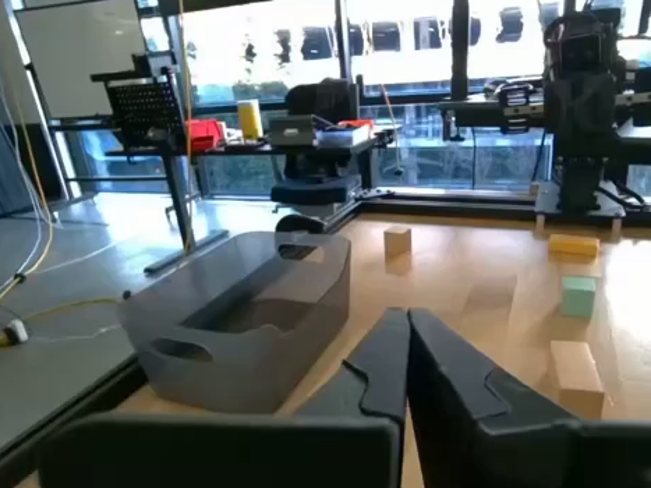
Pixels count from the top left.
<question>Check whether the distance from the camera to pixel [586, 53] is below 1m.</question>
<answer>Yes</answer>
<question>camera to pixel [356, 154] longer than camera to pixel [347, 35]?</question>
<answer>No</answer>
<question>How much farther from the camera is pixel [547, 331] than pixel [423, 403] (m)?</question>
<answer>My estimate is 0.325m.</answer>
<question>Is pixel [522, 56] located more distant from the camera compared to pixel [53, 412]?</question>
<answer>Yes</answer>
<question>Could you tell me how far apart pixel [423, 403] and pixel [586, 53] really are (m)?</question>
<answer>I get 0.551m.</answer>
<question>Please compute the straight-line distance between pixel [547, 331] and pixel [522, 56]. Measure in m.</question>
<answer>Looks like 2.584m.</answer>
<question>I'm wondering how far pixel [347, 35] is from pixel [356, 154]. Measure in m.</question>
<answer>I'd say 1.338m.</answer>
